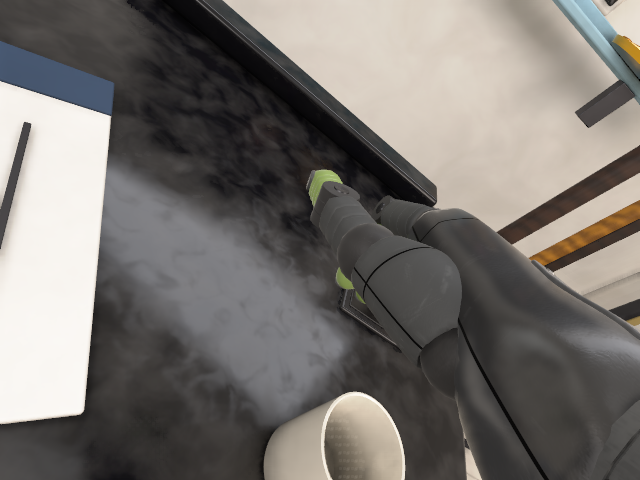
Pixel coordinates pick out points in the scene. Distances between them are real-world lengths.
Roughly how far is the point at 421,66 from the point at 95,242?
192.0 centimetres

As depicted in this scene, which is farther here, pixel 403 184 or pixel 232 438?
pixel 403 184

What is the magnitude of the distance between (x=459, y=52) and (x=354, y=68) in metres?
0.53

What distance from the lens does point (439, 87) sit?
1.91 m

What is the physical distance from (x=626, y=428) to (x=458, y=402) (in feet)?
0.10

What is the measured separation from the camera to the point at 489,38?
1.73 m

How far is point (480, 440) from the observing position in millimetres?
75

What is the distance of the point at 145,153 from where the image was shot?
0.43m

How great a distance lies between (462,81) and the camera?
1870 mm

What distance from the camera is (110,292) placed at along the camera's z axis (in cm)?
32.6

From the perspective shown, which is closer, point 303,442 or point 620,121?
point 303,442

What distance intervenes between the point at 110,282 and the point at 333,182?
270mm

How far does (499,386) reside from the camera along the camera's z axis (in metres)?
0.07

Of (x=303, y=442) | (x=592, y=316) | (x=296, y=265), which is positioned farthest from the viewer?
(x=296, y=265)

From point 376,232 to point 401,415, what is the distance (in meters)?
0.41

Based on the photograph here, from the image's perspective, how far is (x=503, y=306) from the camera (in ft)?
0.27

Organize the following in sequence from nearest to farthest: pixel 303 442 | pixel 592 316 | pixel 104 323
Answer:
pixel 592 316
pixel 303 442
pixel 104 323

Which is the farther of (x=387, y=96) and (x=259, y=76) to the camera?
(x=387, y=96)

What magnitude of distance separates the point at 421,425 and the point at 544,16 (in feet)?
6.28

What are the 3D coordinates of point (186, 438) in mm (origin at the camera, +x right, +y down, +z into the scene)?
(-110, 164, 300)

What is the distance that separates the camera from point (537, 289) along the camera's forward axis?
0.09 m

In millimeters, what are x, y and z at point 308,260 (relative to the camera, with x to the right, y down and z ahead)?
(-16, 28, 503)

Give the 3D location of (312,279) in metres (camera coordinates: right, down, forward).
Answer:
(-0.010, 0.053, 0.487)
